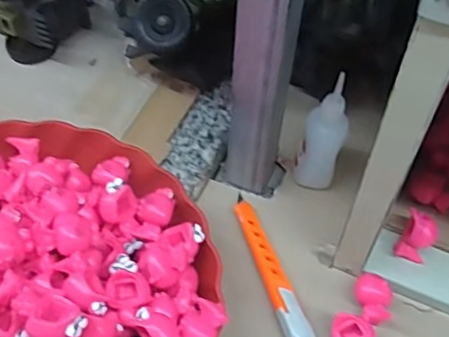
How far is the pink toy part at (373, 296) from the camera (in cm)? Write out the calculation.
Endpoints: (373, 274), (373, 325)
Actual size ≈ 3.4 cm
Apparent size = 325 − 274 = 51 px
Focal length ≈ 580 px
Distance = focal length × actual size ÷ apparent size = 580 × 3.4 ÷ 51 = 38.7 cm
